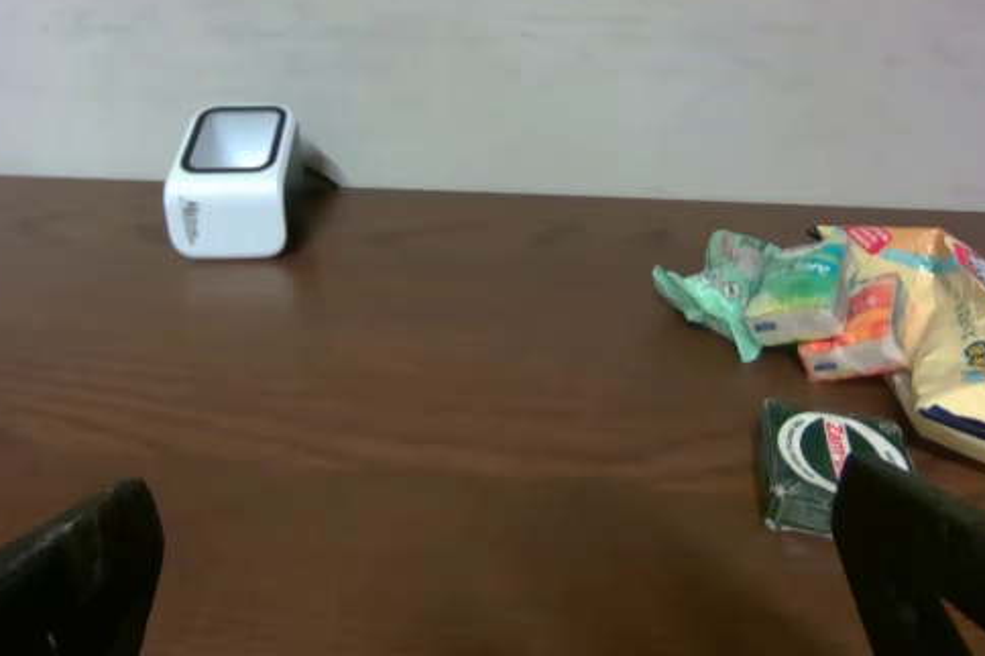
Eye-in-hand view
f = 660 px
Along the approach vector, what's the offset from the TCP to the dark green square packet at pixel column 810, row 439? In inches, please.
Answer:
About 7.3 in, forward only.
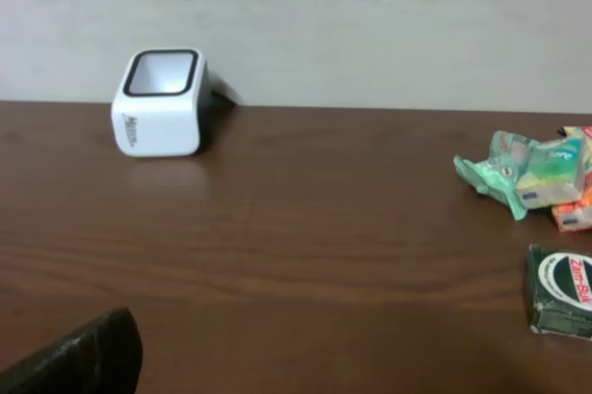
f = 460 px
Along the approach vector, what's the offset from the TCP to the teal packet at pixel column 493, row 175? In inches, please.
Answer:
About 12.4 in, forward only.
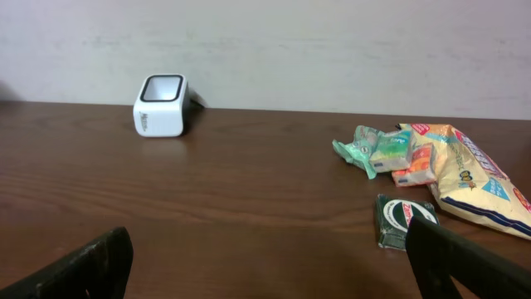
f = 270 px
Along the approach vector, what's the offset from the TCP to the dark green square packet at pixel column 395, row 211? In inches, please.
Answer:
About 7.3 in, forward only.
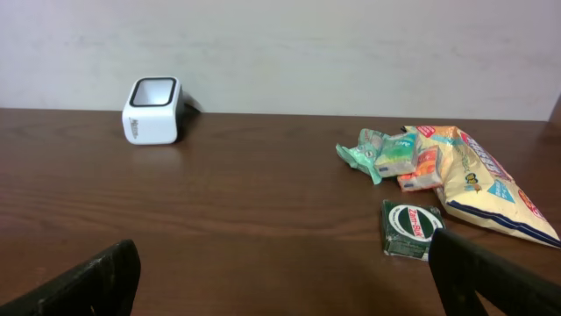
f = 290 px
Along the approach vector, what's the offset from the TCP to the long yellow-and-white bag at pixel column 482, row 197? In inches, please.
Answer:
About 7.6 in, forward only.
